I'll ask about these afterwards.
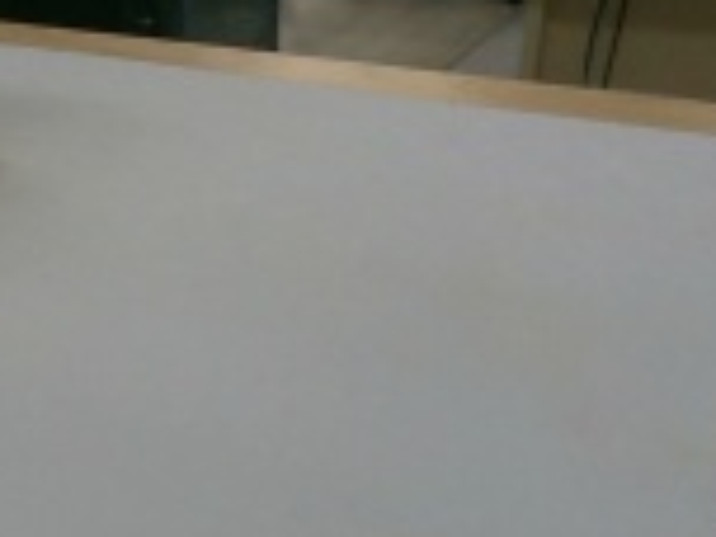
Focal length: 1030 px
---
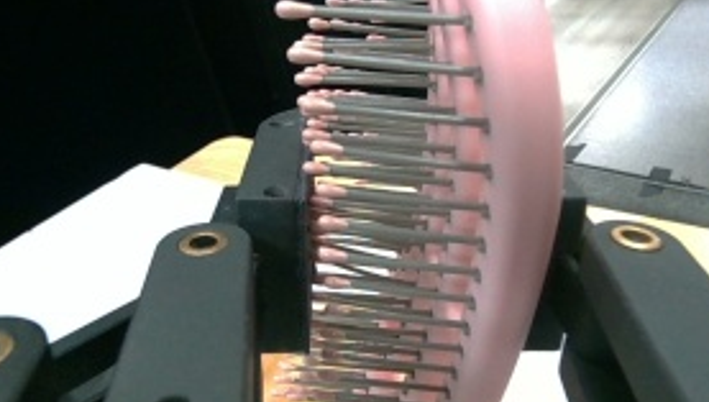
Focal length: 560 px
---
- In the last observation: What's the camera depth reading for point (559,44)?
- Roughly 96.4 in.
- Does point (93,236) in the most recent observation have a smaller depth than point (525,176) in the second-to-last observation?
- No.
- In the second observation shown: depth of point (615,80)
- Roughly 81.4 in.
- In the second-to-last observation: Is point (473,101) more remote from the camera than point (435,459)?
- Yes.
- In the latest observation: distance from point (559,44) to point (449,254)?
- Roughly 103.3 in.
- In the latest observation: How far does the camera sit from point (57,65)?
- Roughly 42.5 in.
